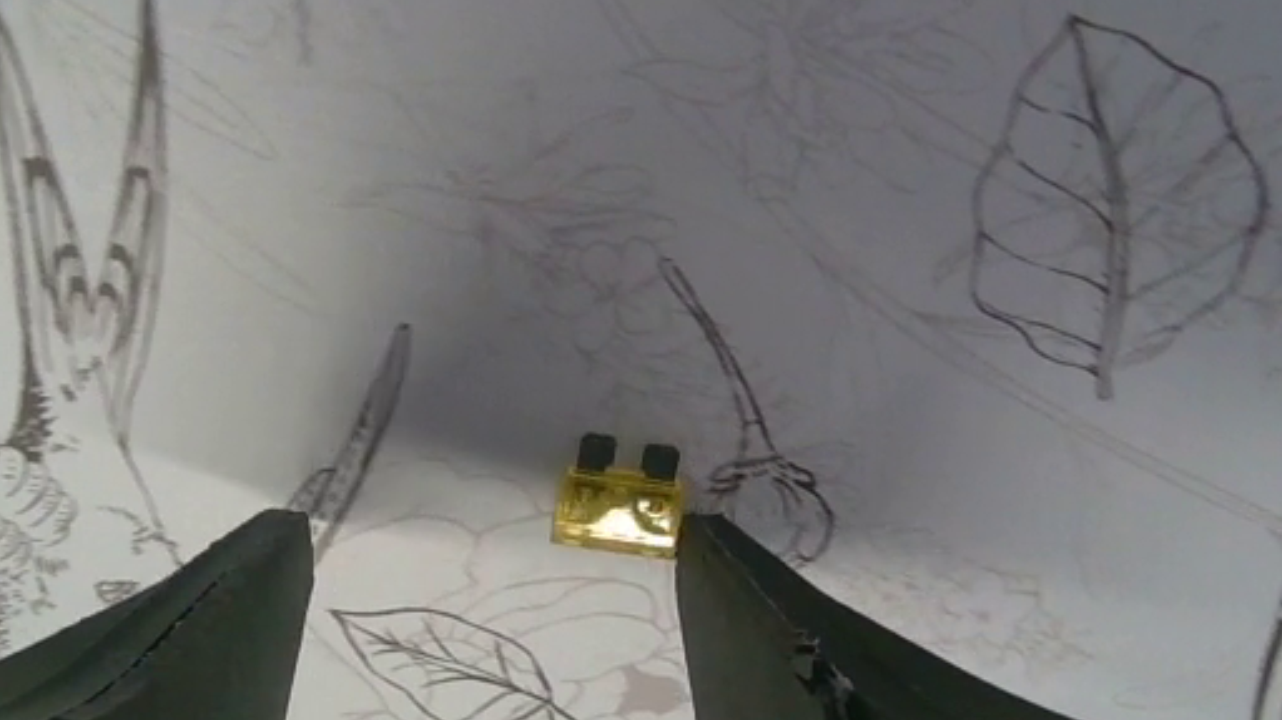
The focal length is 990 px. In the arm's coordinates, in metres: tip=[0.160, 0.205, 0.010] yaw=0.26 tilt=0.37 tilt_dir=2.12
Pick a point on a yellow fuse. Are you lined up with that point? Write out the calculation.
Yellow fuse: pixel (613, 510)
Where the gripper would land: (469, 514)
Offset right in the image: about 0.023 m
Offset up in the image: about 0.003 m
Image right, in the arm's axes = (cos(yaw), sin(yaw)) = (cos(0.26), sin(0.26)) = (0.966, 0.257)
Image up, in the arm's axes = (-sin(yaw), cos(yaw)) = (-0.257, 0.966)
Move = offset right * image right + offset up * image up = 0.023 * (0.966, 0.257) + 0.003 * (-0.257, 0.966) = (0.021, 0.009) m
Target = tip + move = (0.160, 0.205) + (0.021, 0.009) = (0.181, 0.214) m
Length of the move = sqrt(0.021^2 + 0.009^2) = 0.023 m
Lined up (within 0.02 m)? 0.023 >= 0.02, so no
